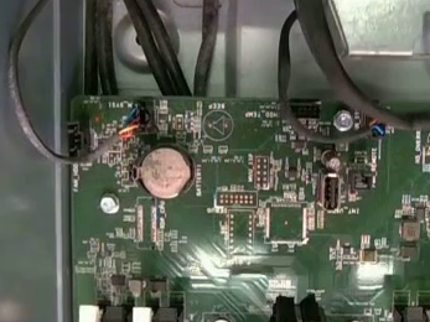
Point x=147, y=301 appears at a camera distance of 21 centimeters.
From the look of it, point x=243, y=59 is 21 centimeters from the camera.
Point x=420, y=321 has a depth from the camera of 18 centimeters.
Point x=181, y=96 appears at a camera distance of 21 centimeters.
In this image, the depth of point x=90, y=55 is roughly 21 centimeters.
Point x=287, y=274 sits 20 centimeters from the camera.
